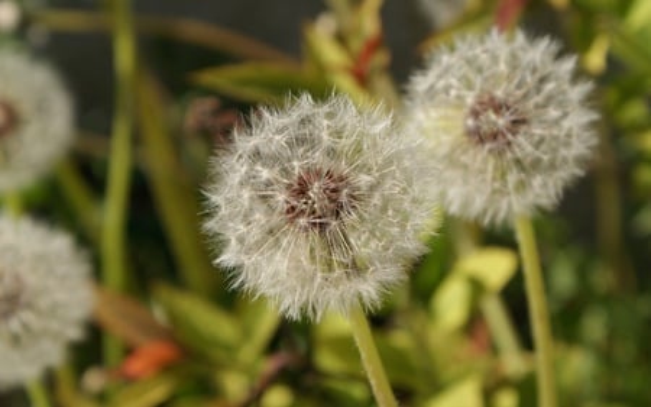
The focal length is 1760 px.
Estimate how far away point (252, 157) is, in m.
0.33
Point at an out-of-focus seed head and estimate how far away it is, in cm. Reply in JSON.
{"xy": [502, 123], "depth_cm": 35.1}
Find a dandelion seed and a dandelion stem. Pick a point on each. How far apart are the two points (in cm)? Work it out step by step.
Dandelion seed: pixel (318, 206), depth ≈ 31.7 cm
Dandelion stem: pixel (494, 307), depth ≈ 45.1 cm
Gap in the image plane ≈ 5.2 cm
Depth gap = 45.1 - 31.7 = 13.4 cm
Distance = √(gap in the image plane² + depth gap²) = √(5.2² + 13.4²) = 14.4 cm
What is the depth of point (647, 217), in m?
0.55
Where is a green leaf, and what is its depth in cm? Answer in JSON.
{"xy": [261, 81], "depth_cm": 42.4}
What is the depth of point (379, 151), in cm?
32.5
